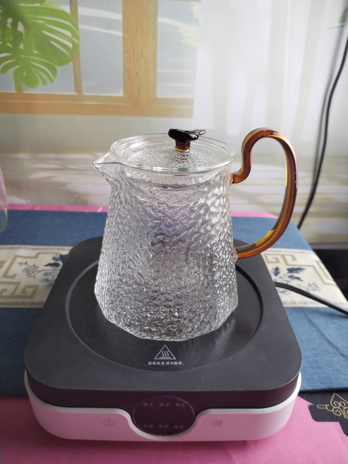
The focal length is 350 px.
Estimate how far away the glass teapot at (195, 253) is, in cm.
27.8
